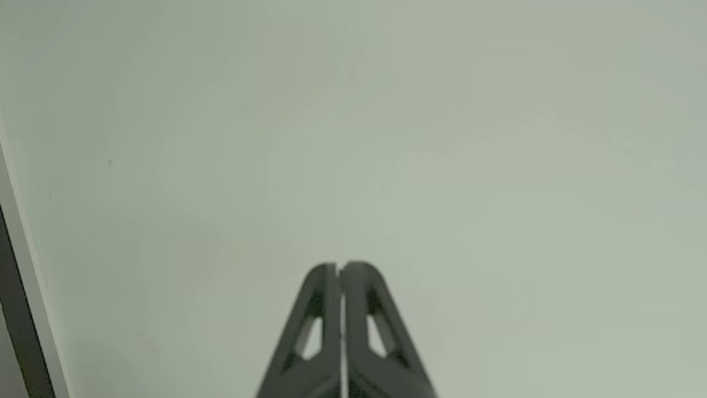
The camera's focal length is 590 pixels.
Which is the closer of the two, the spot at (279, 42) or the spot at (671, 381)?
The spot at (279, 42)
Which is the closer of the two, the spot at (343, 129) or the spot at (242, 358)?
The spot at (343, 129)
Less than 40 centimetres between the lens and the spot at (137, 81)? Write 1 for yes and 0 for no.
0
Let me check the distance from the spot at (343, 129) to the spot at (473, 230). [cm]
21.6 centimetres
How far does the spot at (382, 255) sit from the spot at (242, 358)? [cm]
27.2 centimetres
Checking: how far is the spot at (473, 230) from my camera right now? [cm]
76.8 centimetres
